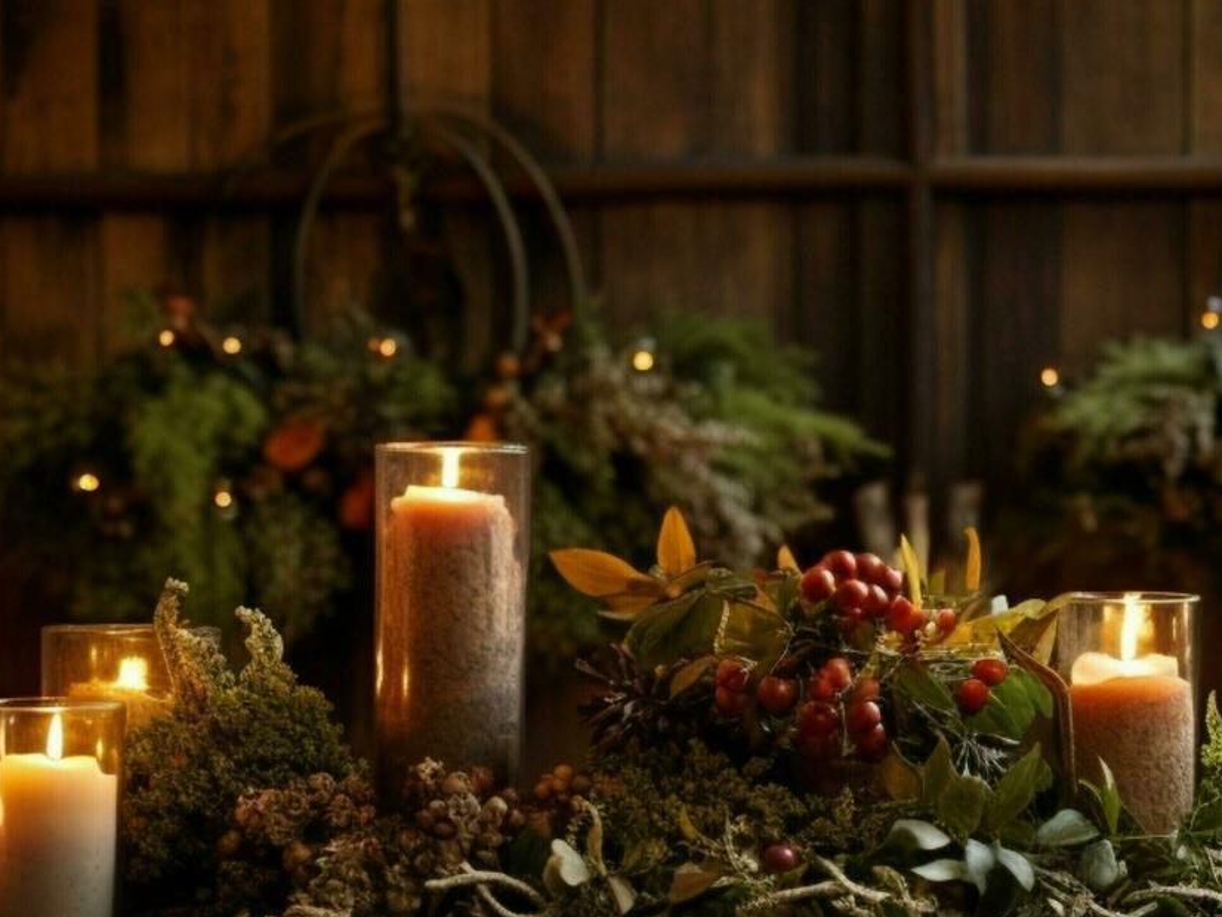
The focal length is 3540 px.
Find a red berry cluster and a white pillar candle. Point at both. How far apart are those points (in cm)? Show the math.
Red berry cluster: at (869, 596), depth ≈ 198.5 cm
White pillar candle: at (49, 858), depth ≈ 190.7 cm
Difference across the image ≈ 46.5 cm
Depth difference = 198.5 - 190.7 = 7.8 cm
Distance = sqrt(difference across the image^2 + depth difference^2) = sqrt(46.5^2 + 7.8^2) = 47.1 cm
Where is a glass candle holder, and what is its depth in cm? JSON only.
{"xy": [450, 607], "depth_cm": 200.1}
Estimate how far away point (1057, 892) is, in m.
1.94
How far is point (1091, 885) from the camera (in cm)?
195.4
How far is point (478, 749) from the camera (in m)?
2.01
